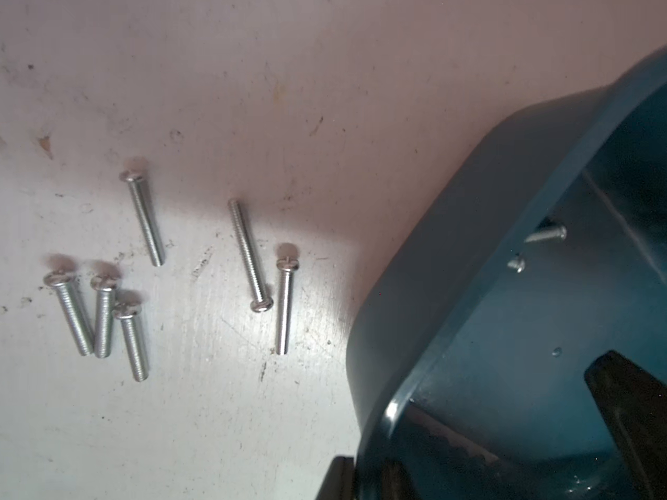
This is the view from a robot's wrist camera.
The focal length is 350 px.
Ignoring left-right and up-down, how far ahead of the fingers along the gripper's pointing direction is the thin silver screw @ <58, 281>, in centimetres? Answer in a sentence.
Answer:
The thin silver screw @ <58, 281> lies ahead of the gripper tips, along the gripper axis, by 4.9 cm.
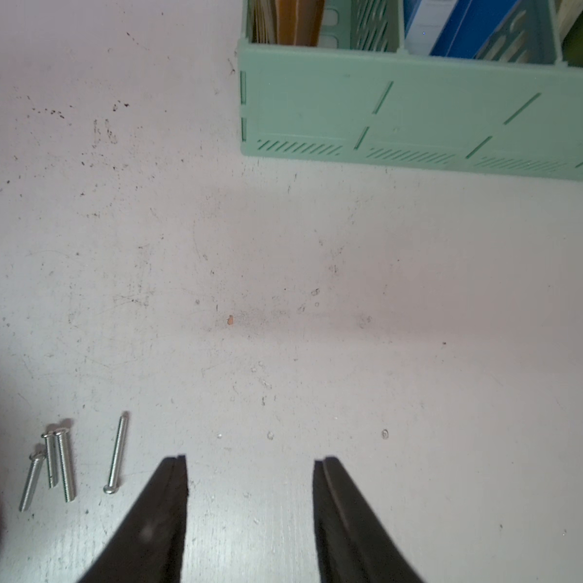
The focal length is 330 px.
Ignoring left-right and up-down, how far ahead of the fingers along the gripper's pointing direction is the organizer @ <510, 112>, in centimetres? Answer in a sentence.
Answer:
The organizer @ <510, 112> lies ahead of the gripper tips, along the gripper axis, by 15.4 cm.
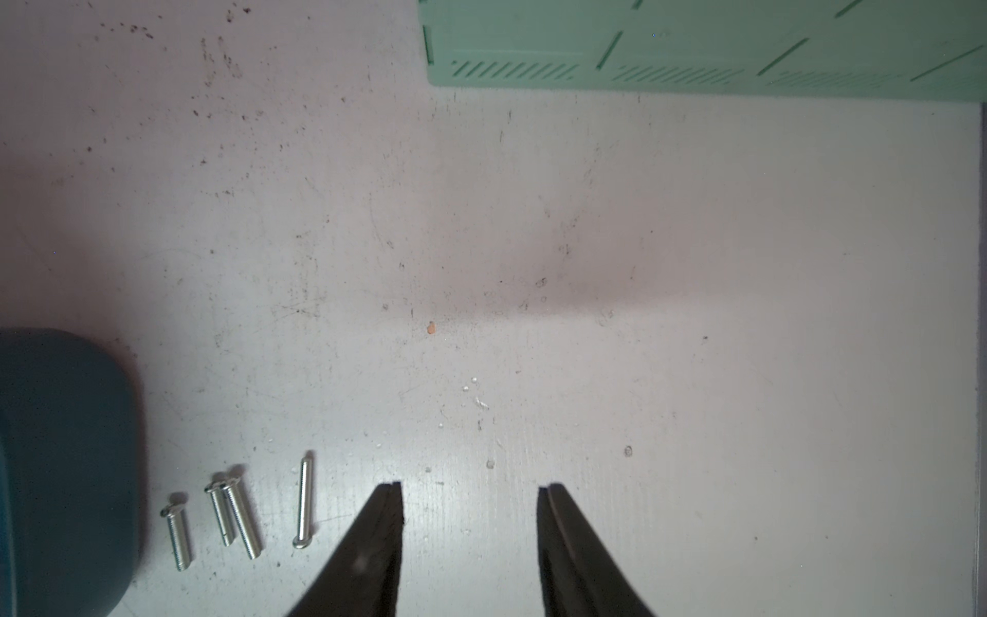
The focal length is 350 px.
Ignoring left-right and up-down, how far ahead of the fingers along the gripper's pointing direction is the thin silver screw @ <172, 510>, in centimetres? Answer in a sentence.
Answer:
The thin silver screw @ <172, 510> lies ahead of the gripper tips, along the gripper axis, by 5.3 cm.
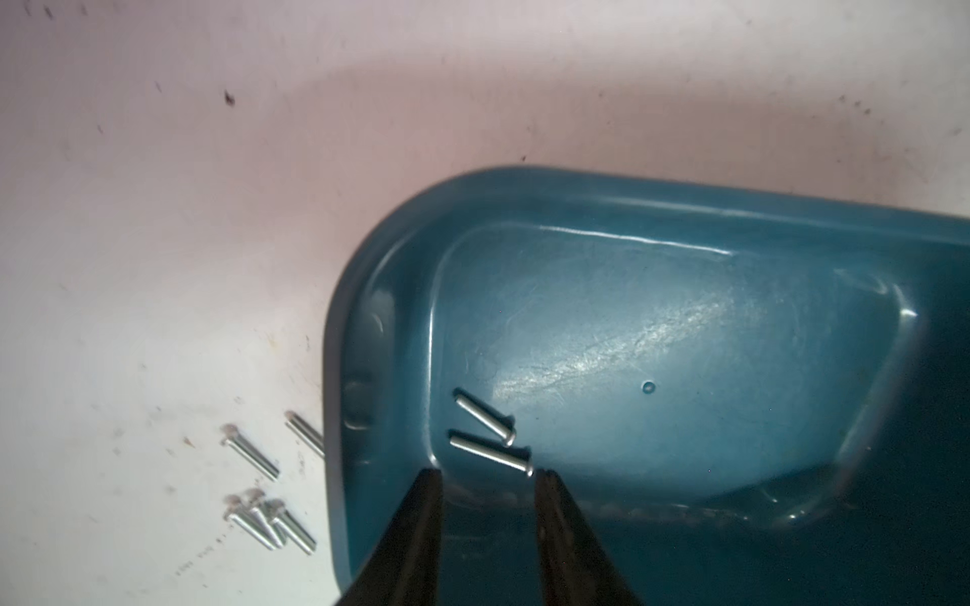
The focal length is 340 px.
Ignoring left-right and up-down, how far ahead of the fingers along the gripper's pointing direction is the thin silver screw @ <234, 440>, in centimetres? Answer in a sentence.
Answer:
The thin silver screw @ <234, 440> lies ahead of the gripper tips, along the gripper axis, by 6.2 cm.
